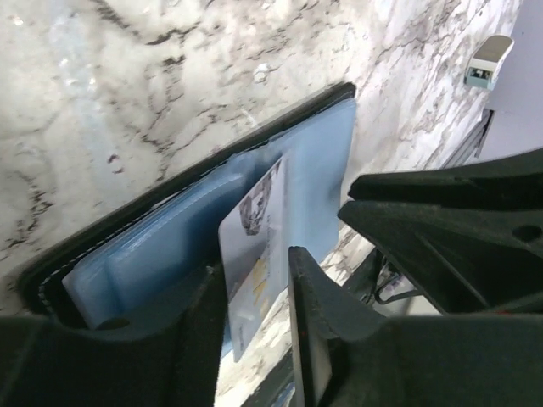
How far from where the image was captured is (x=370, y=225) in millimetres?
183

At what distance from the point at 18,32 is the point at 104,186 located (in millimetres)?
40

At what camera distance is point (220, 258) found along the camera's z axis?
0.447 feet

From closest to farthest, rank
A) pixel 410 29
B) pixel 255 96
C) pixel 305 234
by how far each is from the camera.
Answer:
pixel 255 96 < pixel 305 234 < pixel 410 29

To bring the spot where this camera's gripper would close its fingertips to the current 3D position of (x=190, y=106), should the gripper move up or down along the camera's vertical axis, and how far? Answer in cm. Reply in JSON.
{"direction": "up", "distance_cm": 5.0}

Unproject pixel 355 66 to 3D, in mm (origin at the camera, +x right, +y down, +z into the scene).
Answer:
(42, -68, 183)

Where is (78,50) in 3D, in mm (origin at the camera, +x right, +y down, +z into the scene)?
(-42, -33, 81)

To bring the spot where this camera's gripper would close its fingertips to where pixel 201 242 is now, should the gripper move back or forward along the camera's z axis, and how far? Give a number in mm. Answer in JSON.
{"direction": "back", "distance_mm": 23}

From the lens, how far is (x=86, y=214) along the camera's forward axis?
9.8cm

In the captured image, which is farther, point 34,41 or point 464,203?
point 464,203

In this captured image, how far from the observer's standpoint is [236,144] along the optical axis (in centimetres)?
13.4

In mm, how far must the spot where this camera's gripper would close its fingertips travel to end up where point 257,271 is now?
10

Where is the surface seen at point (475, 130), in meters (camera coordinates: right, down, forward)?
(0.330, -0.119, 0.587)

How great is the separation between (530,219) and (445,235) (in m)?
0.03

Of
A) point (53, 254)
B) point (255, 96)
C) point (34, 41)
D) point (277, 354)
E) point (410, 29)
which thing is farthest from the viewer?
point (277, 354)

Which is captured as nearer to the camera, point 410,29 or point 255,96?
point 255,96

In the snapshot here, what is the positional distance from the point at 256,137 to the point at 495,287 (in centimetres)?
12.4

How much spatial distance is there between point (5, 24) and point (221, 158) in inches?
2.78

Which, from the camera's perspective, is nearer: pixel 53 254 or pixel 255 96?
pixel 53 254

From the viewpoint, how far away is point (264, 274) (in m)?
0.16

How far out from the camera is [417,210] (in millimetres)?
164

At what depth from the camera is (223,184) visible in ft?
0.41

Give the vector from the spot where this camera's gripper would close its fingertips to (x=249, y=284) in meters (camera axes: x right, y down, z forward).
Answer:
(-0.004, 0.013, 0.002)

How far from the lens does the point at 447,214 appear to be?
6.19 inches

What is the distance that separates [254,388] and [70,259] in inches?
7.83

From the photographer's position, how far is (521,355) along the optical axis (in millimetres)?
31

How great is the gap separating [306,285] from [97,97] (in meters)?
0.07
